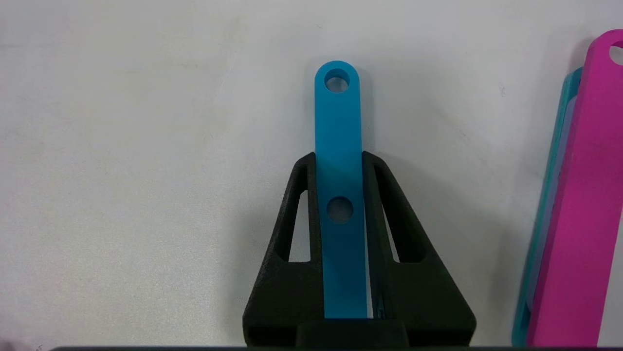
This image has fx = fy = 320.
For this image, determine the depth of the light-blue holed bar at <338, 126>. Measure in cm.
Roughly 11.6 cm
Depth of the spot at pixel <384, 91> from the viewer, in cm?
Roughly 12.4 cm
Give the depth of the spot at pixel <242, 145> relative to the camera. Measure in cm.
Roughly 12.4 cm
What's the distance from my viewpoint to the spot at pixel <539, 282>, in cm?
Roughly 10.4 cm
Say the depth of the spot at pixel <356, 149>. Measure in cm.
Roughly 11.5 cm
Tell me the distance from the viewpoint to the spot at pixel <144, 294>. Measure in cm.
Roughly 11.9 cm
Depth to the spot at pixel <537, 228>, please. Measure in cm.
Roughly 11.5 cm
